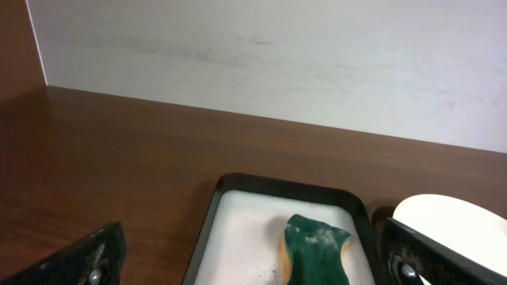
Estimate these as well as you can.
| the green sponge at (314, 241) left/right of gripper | Right |
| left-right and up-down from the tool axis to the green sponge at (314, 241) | Right: 6.2 centimetres; down: 13.6 centimetres |
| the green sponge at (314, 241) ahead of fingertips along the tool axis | 12.2 centimetres |
